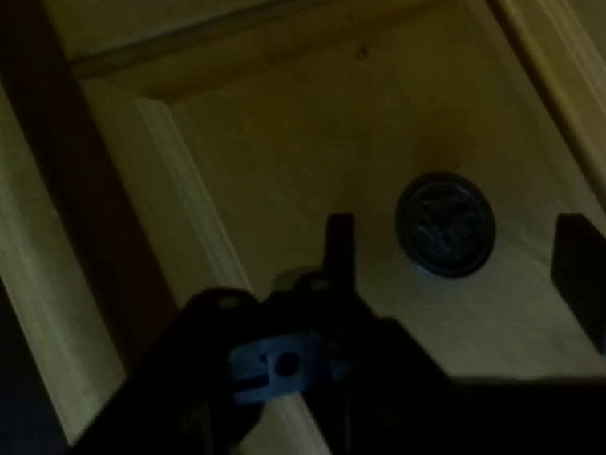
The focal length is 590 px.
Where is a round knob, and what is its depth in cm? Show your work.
Pixel: (445, 224)
Edges: (446, 172), (446, 278)
Apparent size = 278 - 172 = 106 px
Actual size ≈ 3.0 cm
Depth = focal length · actual size / apparent size = 590 · 3.0 / 106 = 16.7 cm
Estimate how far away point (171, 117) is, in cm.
16.6
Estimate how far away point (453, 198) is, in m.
0.166
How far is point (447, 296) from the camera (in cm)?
18.1
